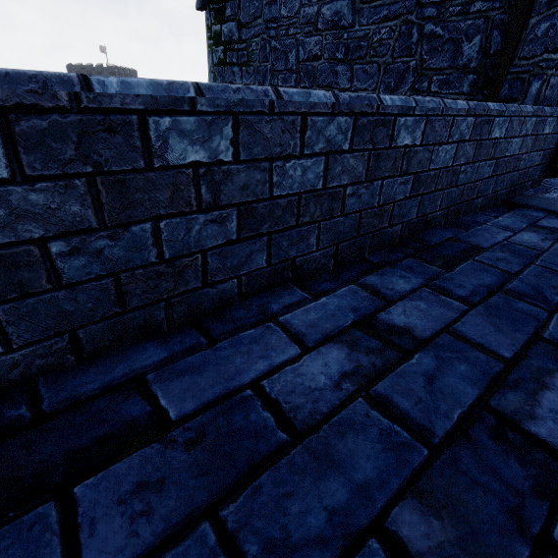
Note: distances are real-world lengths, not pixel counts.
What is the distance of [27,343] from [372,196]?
1.94 m

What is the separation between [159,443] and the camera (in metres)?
1.01

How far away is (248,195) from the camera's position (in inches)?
56.8

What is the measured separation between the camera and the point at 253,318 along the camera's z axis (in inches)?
62.1

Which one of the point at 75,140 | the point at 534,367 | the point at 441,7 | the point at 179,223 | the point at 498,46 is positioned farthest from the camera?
the point at 441,7

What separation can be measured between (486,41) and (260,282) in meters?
4.51

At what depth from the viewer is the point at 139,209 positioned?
3.80 ft

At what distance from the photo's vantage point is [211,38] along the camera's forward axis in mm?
8137

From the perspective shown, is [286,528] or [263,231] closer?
[286,528]

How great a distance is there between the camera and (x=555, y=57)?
3347 mm

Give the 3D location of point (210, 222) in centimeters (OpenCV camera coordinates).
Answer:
(-30, -25, 138)

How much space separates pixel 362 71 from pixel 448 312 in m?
5.09

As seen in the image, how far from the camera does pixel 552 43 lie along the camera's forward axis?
3290 millimetres

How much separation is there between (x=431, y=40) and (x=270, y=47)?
3693 mm

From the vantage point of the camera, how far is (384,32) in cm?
472

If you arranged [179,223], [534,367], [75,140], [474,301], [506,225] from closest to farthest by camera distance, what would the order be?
1. [75,140]
2. [179,223]
3. [534,367]
4. [474,301]
5. [506,225]

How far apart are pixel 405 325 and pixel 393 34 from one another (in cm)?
507

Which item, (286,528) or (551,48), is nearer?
(286,528)

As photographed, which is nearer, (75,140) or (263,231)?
(75,140)

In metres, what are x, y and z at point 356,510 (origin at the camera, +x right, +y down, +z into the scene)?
(0.20, 0.61, 0.87)

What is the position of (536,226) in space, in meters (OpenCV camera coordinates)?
(2.51, -0.52, 3.09)

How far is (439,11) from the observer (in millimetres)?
4106

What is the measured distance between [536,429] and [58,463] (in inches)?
61.3
